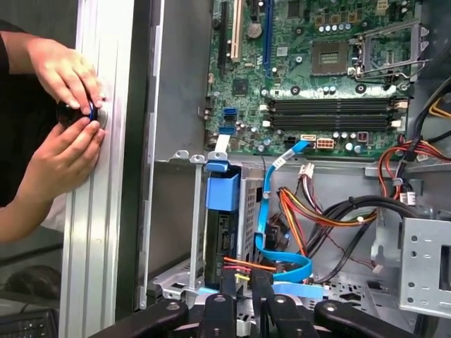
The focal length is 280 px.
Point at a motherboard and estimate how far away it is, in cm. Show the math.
Location: (320, 72)
Endpoints: (208, 74), (413, 80)
Size in pixels = √((413 − 208)² + (80 − 74)²) = 205 px
Real size ≈ 24.8 cm
Distance = focal length × real size / size in pixels = 280 × 24.8 / 205 = 33.9 cm
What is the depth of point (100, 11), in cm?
47.5
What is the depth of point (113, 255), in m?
0.460
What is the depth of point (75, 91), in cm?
41.9
